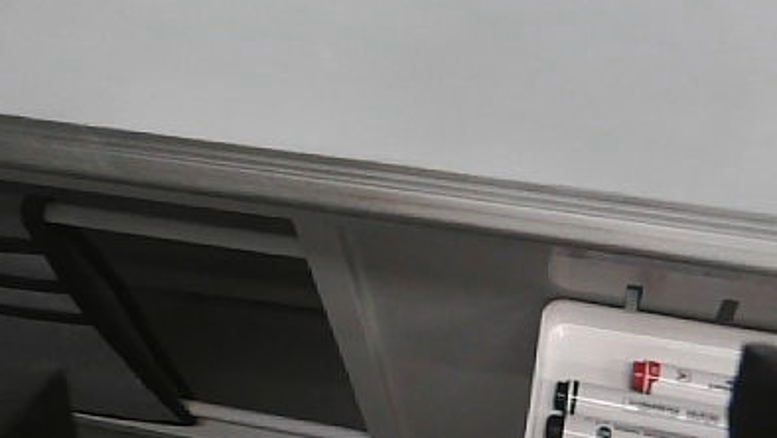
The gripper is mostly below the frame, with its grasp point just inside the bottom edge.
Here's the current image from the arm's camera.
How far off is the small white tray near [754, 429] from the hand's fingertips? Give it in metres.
0.039 m.

